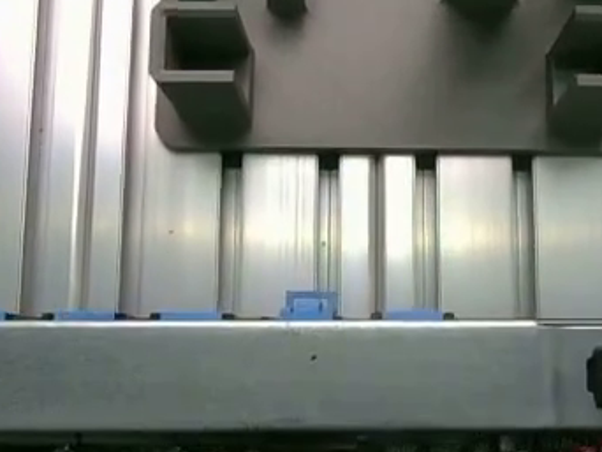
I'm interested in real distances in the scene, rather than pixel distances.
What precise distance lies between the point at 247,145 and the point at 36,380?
0.192 m

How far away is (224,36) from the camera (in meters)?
0.273

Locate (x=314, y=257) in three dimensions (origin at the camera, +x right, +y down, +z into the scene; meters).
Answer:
(0.006, 0.013, 0.281)

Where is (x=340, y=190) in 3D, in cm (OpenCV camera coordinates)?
(1.7, -1.4, 28.7)

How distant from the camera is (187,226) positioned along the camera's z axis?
289mm

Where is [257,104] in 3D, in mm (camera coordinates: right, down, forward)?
(-17, -49, 292)

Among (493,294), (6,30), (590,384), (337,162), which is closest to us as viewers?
(590,384)

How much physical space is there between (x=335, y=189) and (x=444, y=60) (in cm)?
6.9

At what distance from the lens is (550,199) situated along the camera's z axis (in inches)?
10.94

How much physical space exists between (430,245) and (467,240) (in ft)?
0.049

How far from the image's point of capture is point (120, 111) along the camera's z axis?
303mm

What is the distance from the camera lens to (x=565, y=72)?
27.5cm

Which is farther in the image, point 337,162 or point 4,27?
point 4,27

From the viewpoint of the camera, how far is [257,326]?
10.6cm

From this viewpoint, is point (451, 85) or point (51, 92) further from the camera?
point (51, 92)

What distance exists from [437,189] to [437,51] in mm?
57

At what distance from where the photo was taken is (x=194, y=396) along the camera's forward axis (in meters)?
0.105

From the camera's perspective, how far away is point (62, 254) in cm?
29.0

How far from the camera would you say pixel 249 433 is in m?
0.104

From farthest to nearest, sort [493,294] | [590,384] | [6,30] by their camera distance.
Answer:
1. [6,30]
2. [493,294]
3. [590,384]

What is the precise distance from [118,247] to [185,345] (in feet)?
0.626
